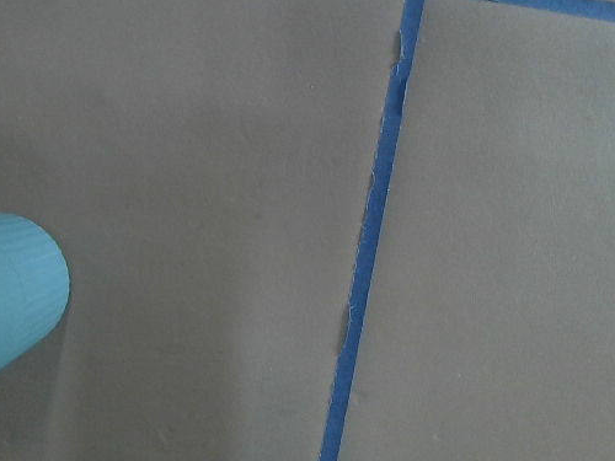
need distance the spot at column 459, row 247 to the spot at column 148, row 19
A: 0.903m
B: 0.554m
C: 0.209m
D: 0.340m
Answer:
C
Estimate, in the real 3D scene, the distance from the spot at column 128, row 200 to the spot at column 79, row 272.
A: 0.087m
B: 0.049m
C: 0.028m
D: 0.016m
Answer:
B
Can you tell how far the spot at column 6, row 111 is from the camera?
A: 0.215m
B: 0.302m
Answer:
B
Looking at this photo, what's the depth of the spot at column 148, row 19?
A: 0.538m
B: 0.297m
C: 0.164m
D: 0.091m
Answer:
B
